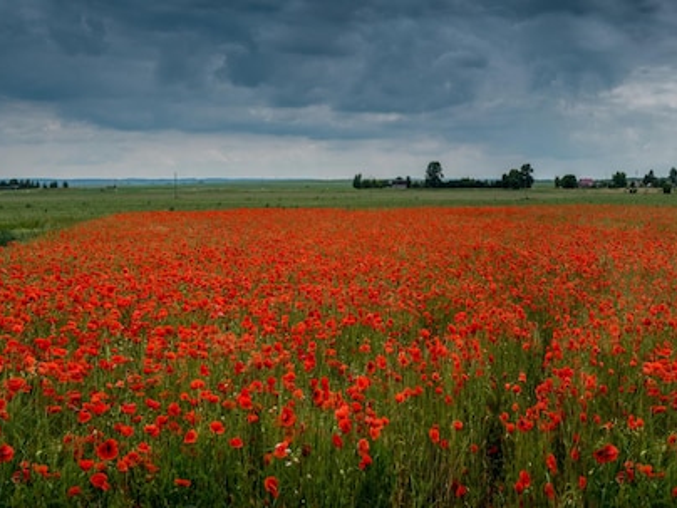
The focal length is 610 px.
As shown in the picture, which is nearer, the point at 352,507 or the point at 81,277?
the point at 352,507

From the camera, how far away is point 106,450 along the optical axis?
11.4ft

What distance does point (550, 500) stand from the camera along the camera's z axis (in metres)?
3.50

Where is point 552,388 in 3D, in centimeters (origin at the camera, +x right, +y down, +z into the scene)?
(171, 107, 483)

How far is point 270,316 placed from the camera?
663cm

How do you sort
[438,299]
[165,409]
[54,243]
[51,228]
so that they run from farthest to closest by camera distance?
1. [51,228]
2. [54,243]
3. [438,299]
4. [165,409]

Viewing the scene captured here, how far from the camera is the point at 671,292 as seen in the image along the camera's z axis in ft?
32.6

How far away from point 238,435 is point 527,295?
636 centimetres

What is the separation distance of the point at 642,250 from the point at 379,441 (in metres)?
13.1

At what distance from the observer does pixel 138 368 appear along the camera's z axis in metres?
5.74

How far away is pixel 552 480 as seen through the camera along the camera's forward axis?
4147 mm

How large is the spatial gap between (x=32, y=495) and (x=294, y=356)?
9.89ft

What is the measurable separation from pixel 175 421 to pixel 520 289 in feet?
23.4

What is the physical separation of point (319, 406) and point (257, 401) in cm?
47

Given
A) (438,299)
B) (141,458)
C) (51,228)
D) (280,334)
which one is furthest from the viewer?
(51,228)

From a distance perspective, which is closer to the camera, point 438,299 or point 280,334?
point 280,334

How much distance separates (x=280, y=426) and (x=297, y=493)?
0.53 m

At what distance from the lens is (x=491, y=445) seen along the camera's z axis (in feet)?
16.8

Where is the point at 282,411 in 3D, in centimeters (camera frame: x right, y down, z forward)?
(-36, 102, 400)

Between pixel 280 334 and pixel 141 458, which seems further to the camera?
pixel 280 334

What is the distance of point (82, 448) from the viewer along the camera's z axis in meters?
4.05

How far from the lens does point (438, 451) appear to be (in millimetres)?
4320

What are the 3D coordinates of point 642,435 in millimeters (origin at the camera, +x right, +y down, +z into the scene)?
(2149, 1279, 4221)
